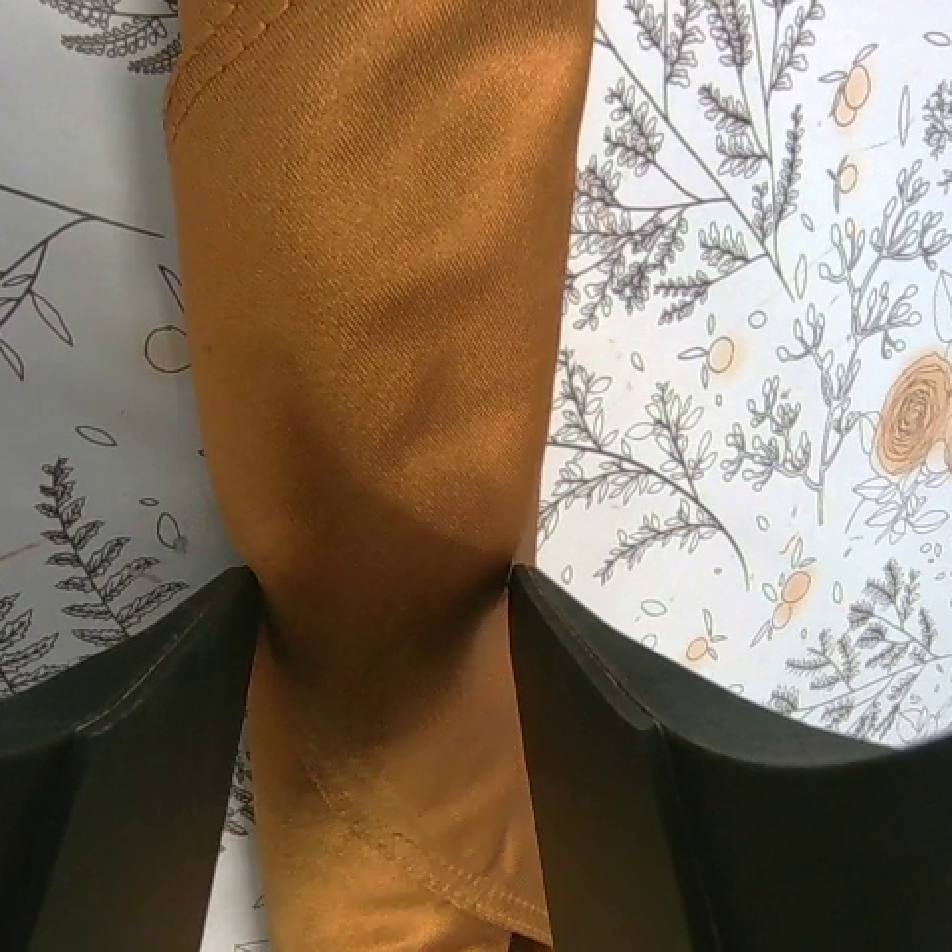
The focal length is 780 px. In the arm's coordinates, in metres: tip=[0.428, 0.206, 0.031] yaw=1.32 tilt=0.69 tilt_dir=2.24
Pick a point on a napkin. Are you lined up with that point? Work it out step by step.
Napkin: pixel (379, 298)
Going straight down, the gripper lands at: (380, 585)
Error right in the picture ~ -0.009 m
Error up in the picture ~ 0.055 m
Picture right, in the arm's axes = (cos(yaw), sin(yaw)) = (cos(1.32), sin(1.32)) = (0.248, 0.969)
Picture up, in the arm's axes = (-sin(yaw), cos(yaw)) = (-0.969, 0.248)
Move = error right * picture right + error up * picture up = -0.009 * (0.248, 0.969) + 0.055 * (-0.969, 0.248) = (-0.056, 0.005) m
Goal = tip + move = (0.428, 0.206) + (-0.056, 0.005) = (0.372, 0.211) m
Distance to move = sqrt((-0.056)**2 + 0.005**2) = 0.056 m
Lined up (within 0.02 m)? 0.056 >= 0.02, so no
